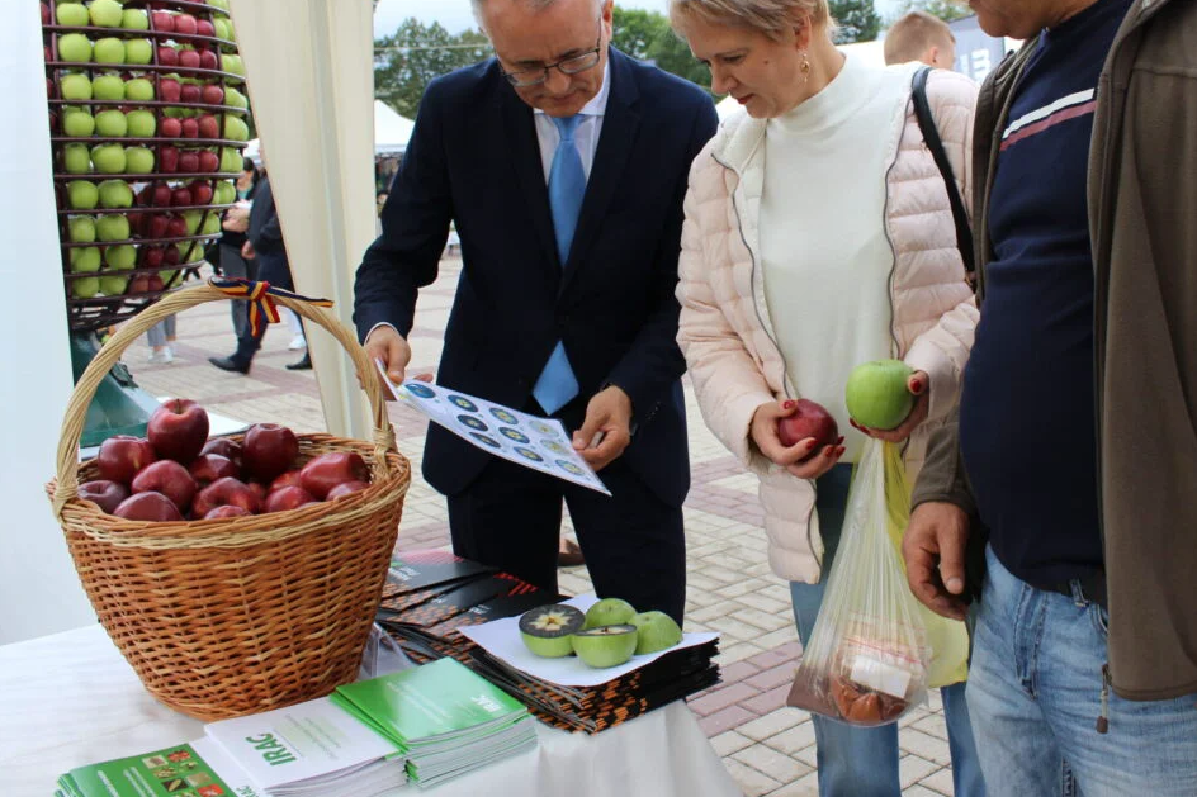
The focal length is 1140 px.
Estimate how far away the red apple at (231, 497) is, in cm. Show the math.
Opposite edges: (193, 502), (263, 495)
Actual size ≈ 9.2 cm
Size in the image = √((263 − 193)² + (502 − 495)²) = 70 px
Depth = focal length × actual size ÷ size in the image = 1140 × 9.2 ÷ 70 = 149.8 cm
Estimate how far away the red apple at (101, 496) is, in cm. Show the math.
Opposite edges: (81, 483), (118, 506)
Actual size ≈ 5.7 cm
Size in the image = √((118 − 81)² + (506 − 483)²) = 44 px
Depth = focal length × actual size ÷ size in the image = 1140 × 5.7 ÷ 44 = 147.7 cm
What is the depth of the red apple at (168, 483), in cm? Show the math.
Opposite edges: (137, 473), (195, 496)
Actual size ≈ 8.2 cm
Size in the image = √((195 − 137)² + (496 − 473)²) = 62 px
Depth = focal length × actual size ÷ size in the image = 1140 × 8.2 ÷ 62 = 150.8 cm
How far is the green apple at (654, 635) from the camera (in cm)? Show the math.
Opposite edges: (636, 632), (682, 632)
Actual size ≈ 6.4 cm
Size in the image = 682 − 636 = 46 px
Depth = focal length × actual size ÷ size in the image = 1140 × 6.4 ÷ 46 = 158.6 cm
